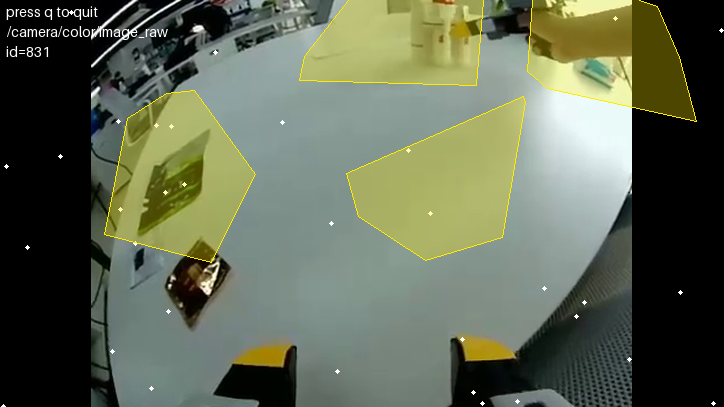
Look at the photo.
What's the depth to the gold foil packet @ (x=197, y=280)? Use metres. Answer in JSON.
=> {"result_m": 0.166}
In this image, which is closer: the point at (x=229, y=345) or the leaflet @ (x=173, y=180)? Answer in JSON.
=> {"result": "point at (x=229, y=345)"}
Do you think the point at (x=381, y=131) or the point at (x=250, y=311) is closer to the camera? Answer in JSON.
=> {"result": "point at (x=250, y=311)"}
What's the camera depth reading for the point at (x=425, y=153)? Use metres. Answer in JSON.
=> {"result_m": 0.224}
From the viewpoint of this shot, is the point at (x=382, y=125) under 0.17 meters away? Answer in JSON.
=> {"result": false}
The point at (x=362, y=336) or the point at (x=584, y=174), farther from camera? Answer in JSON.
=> {"result": "point at (x=584, y=174)"}
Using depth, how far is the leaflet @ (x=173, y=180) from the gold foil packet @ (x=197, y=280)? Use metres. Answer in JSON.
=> {"result_m": 0.176}
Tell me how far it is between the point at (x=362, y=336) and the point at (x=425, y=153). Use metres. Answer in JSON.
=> {"result_m": 0.166}
